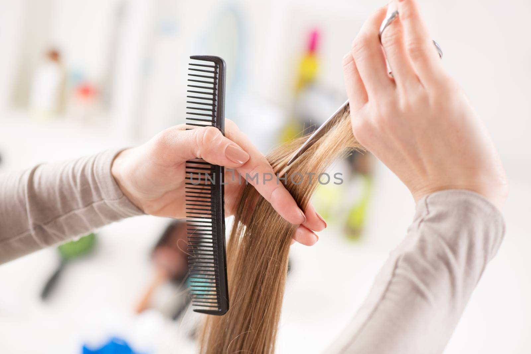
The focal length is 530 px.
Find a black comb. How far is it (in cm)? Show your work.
Position in the image: (206, 193)
Edges: (202, 55), (208, 314)
Apparent span = sqrt((208 - 202)**2 + (314 - 55)**2) = 259 px
Real span ~ 18.4 cm
Depth = focal length * real span / apparent span = 530 * 18.4 / 259 = 37.7 cm
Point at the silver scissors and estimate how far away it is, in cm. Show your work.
Position in the image: (345, 104)
Edges: (288, 165), (398, 12)
Apparent span = sqrt((398 - 288)**2 + (165 - 12)**2) = 188 px
Real span ~ 12.1 cm
Depth = focal length * real span / apparent span = 530 * 12.1 / 188 = 34.1 cm
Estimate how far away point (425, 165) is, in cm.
27.3
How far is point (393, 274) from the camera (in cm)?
26.2
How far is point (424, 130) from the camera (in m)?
0.266
